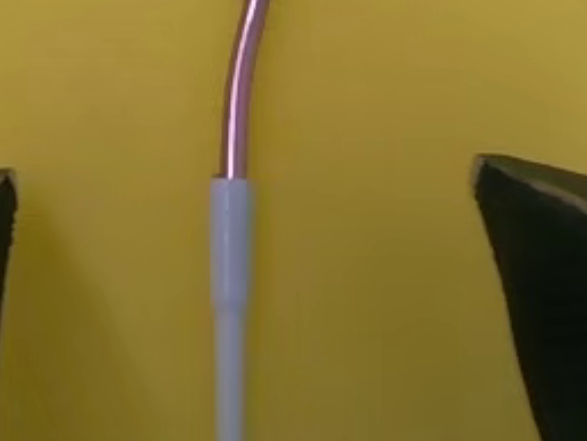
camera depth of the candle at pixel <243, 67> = 0.11 metres
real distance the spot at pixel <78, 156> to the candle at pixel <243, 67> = 0.02 metres
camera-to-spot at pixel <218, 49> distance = 0.11 metres
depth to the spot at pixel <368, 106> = 0.11 metres
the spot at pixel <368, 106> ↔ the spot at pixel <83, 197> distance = 0.04 metres
